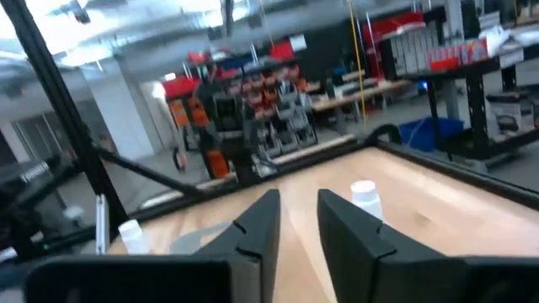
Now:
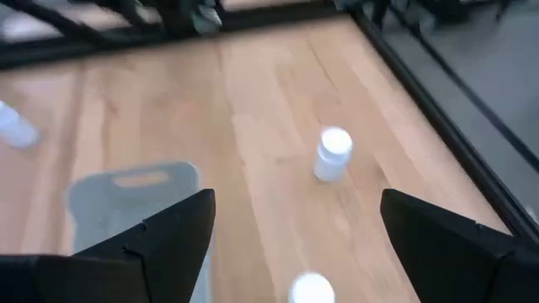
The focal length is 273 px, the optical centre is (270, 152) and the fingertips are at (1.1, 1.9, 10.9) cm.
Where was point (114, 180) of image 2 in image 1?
[201, 238]
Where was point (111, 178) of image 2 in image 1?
[201, 236]
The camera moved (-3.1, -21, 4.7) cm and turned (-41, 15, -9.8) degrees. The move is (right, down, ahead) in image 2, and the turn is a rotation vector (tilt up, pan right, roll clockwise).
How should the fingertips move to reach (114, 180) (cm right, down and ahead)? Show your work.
Match in image 1: (201, 238)
Lens distortion: small
Corrected for the turn = (201, 238) rotated by (41, -15, 9.8) degrees = (110, 7)
Parallax in y = 7 − 180 = -173 px
Pixels from centre = 7 − 152 = -145 px
Depth = (focal length × move down − pixels from centre × move ahead) / parallax = (273 × (-21) − (-145) × 4.7) / (-173) = (-5733 − (-681.5)) / (-173) = -5051.5 / (-173) = 29.2 cm
Right of the camera = (x − centre x) × depth / focal length = (114 − 270) × 29.2 / 273 = -16.7 cm
Down from the camera = (y − centre y) × depth / focal length = (180 − 152) × 29.2 / 273 = 3.0 cm
From the fingertips = (right, down, depth) − fingertips = (-16.7, 3.0, 29.2) − (1.1, 1.9, 10.9) = (-17.8, 1.1, 18.3) cm
Between the fingers? no
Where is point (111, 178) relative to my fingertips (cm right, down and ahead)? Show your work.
Match in image 1: (201, 236)
Lens distortion: small
Corrected for the turn = (201, 236) rotated by (41, -15, 9.8) degrees = (110, 5)
Parallax in y = 5 − 178 = -173 px
Pixels from centre = 5 − 152 = -147 px
Depth = (focal length × move down − pixels from centre × move ahead) / parallax = (273 × (-21) − (-147) × 4.7) / (-173) = (-5733 − (-690.9)) / (-173) = -5042.1 / (-173) = 29.1 cm
Right of the camera ≈ -17.1 cm
Down from the camera ≈ 2.9 cm
From the fingertips = (right, down, depth) − fingertips = (-17.1, 2.9, 29.1) − (1.1, 1.9, 10.9) = (-18.2, 1.0, 18.2) cm
Between the fingers? no
